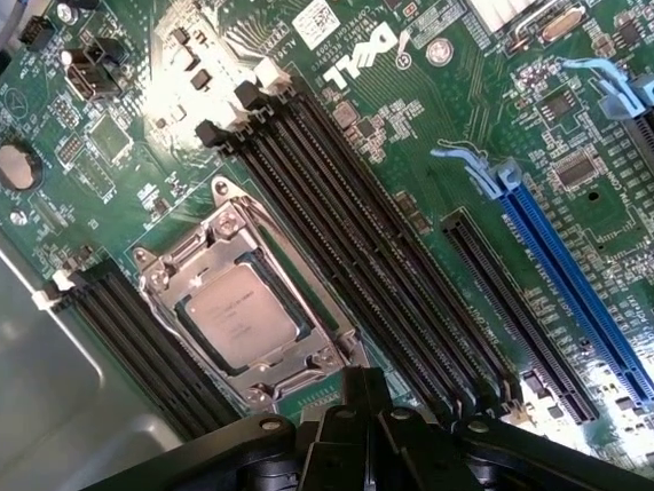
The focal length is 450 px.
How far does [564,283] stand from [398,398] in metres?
0.08

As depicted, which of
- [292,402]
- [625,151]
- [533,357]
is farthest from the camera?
[292,402]

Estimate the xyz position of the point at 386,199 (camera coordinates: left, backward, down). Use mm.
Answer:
(-21, -159, -16)

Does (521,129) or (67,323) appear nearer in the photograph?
(521,129)

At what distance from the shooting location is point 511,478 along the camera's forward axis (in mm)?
92

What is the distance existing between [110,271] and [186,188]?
5.9 centimetres

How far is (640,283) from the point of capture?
0.15m

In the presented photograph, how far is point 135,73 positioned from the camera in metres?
0.17

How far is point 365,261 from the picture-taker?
0.17 m

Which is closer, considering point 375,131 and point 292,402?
point 375,131

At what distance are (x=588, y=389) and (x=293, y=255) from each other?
12.1 cm

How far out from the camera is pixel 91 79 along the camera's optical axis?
16.8 centimetres

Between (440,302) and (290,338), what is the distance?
0.205 feet

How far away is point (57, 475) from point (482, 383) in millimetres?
183

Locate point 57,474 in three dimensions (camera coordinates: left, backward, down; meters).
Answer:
(0.117, -0.190, 0.099)

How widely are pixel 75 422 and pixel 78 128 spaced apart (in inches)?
5.27

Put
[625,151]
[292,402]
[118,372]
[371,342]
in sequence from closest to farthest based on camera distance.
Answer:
1. [625,151]
2. [371,342]
3. [292,402]
4. [118,372]

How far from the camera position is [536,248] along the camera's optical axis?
0.468ft

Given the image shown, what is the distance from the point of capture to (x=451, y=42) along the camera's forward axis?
0.14 metres

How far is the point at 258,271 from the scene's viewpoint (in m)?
0.18

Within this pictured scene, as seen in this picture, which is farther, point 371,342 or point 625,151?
point 371,342

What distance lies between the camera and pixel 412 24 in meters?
0.14

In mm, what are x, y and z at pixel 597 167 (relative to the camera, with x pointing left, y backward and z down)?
(-84, -140, -24)
